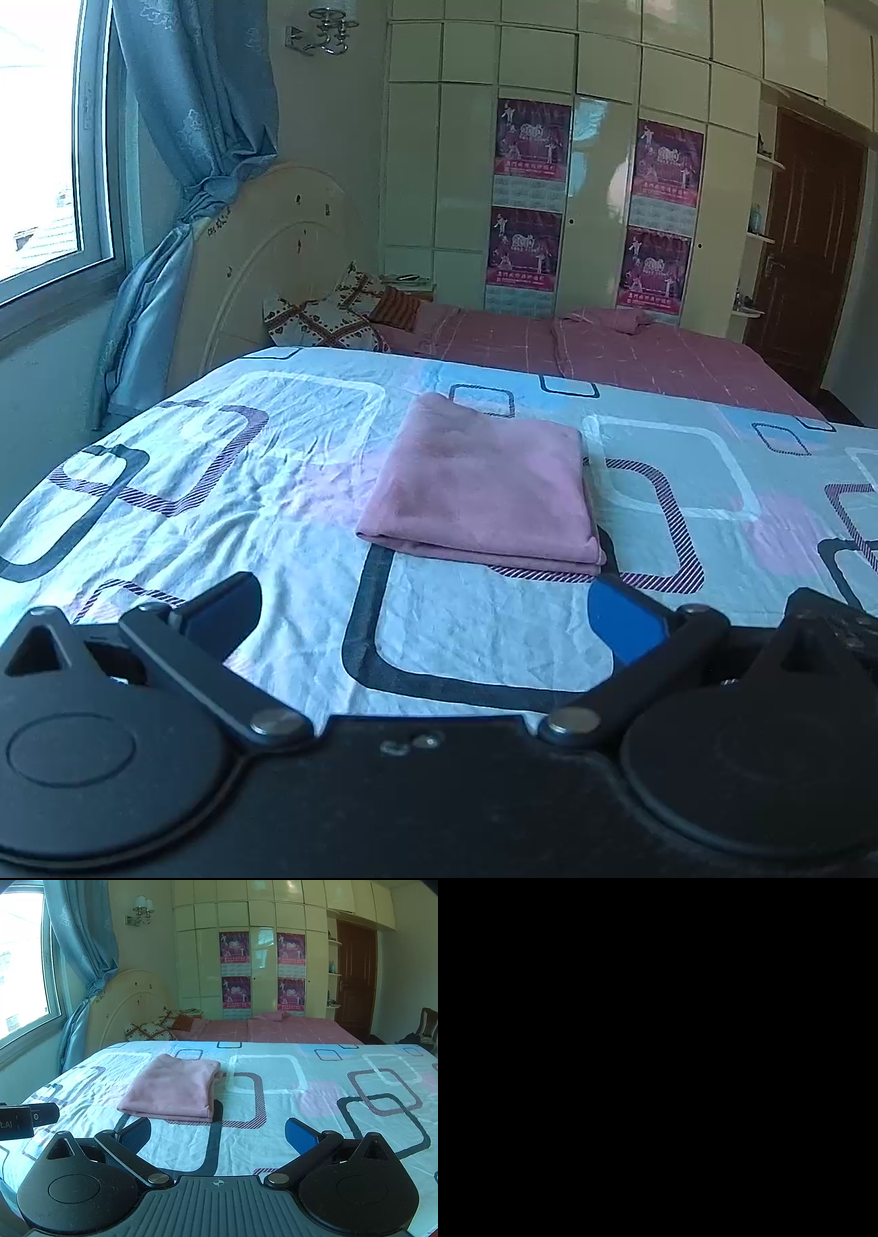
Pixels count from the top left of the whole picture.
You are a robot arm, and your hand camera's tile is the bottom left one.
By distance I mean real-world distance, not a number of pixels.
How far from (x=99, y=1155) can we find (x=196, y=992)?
9.389 feet

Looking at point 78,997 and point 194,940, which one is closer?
point 78,997

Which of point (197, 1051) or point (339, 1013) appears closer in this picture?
point (197, 1051)

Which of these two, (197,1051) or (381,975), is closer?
(197,1051)

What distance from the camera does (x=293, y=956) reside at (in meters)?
2.286

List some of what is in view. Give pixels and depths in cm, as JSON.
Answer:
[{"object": "brown door", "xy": [354, 982], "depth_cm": 267.9}, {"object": "pink cover", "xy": [287, 1030], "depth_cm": 175.0}, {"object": "cream headboard", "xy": [123, 1001], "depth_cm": 136.4}]

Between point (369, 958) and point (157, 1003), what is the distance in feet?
11.481

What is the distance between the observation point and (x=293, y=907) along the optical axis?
193.7 centimetres

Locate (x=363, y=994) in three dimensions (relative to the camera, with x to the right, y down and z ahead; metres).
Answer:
(2.539, -1.326, 2.750)

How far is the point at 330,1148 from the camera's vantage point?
71 mm

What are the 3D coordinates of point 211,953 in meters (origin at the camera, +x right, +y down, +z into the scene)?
(-0.095, -1.554, 2.405)

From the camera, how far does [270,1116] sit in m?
0.472

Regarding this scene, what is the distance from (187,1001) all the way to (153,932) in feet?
3.809

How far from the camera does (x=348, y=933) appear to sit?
228.9cm

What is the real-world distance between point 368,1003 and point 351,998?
41.5 centimetres

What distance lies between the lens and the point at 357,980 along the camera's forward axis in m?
2.656

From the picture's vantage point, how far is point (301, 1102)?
20.01 inches

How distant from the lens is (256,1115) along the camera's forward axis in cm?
47.8
